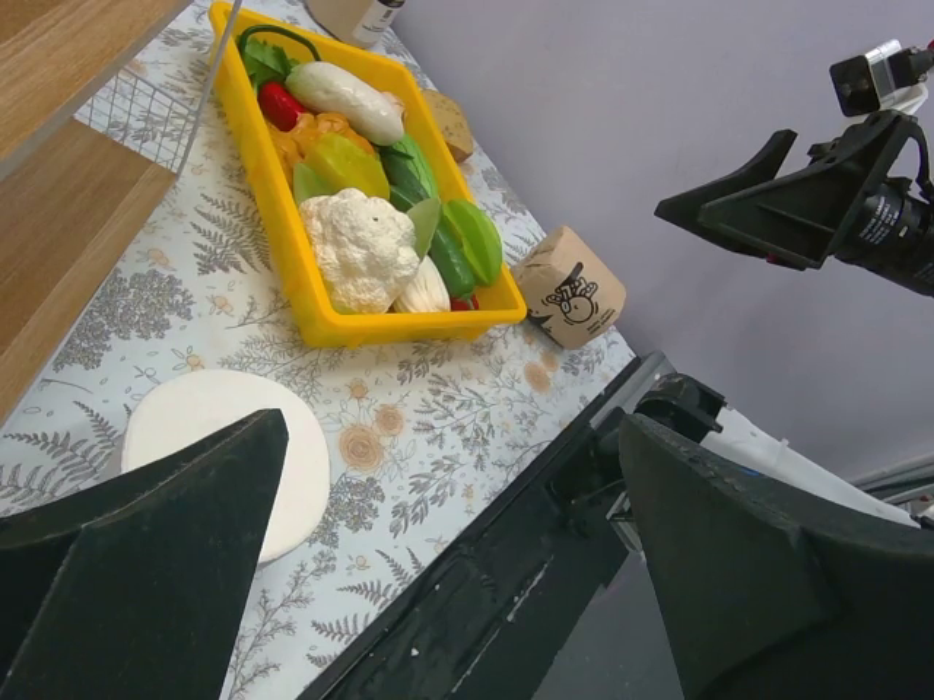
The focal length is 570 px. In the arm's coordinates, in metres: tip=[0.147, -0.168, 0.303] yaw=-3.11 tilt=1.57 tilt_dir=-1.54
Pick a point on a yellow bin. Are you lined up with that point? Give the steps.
Yellow bin: at (323, 327)
Where the gripper would land if lowered vertically: (162, 638)
Offset right in the picture ≈ 0.037 m
Offset up in the picture ≈ 0.218 m
Picture right, in the arm's axes = (cos(yaw), sin(yaw)) = (cos(-3.11), sin(-3.11)) = (-1.000, -0.032)
Picture up, in the arm's axes = (-sin(yaw), cos(yaw)) = (0.032, -1.000)
Move = offset right × picture right + offset up × picture up = 0.037 × (-1.000, -0.032) + 0.218 × (0.032, -1.000) = (-0.030, -0.219) m
Goal = tip + move = (0.147, -0.168) + (-0.030, -0.219) = (0.117, -0.387) m
Length of the move = √((-0.030)² + (-0.219)²) = 0.221 m
Lined up (within 0.02 m)? 0.221 ≥ 0.02, so no
